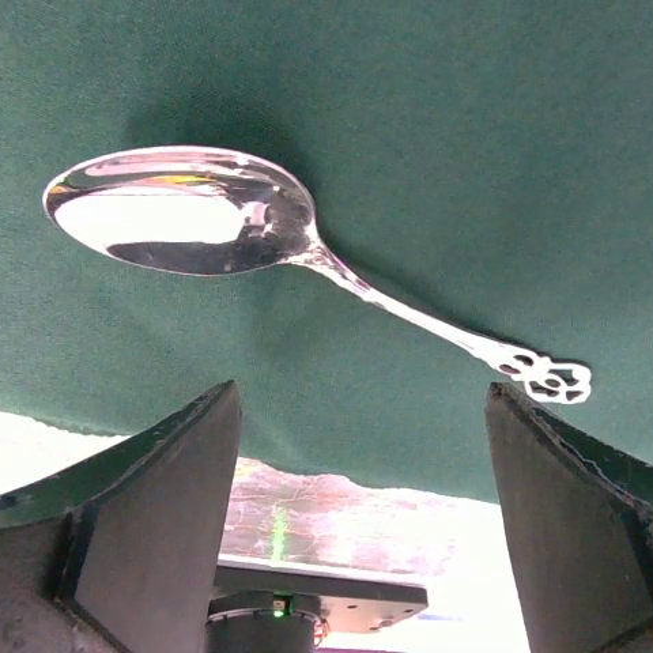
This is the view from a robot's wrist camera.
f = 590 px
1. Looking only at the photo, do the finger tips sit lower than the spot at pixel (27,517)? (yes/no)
no
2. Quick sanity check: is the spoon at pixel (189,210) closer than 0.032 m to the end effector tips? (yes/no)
no
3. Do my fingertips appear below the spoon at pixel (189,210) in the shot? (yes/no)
yes
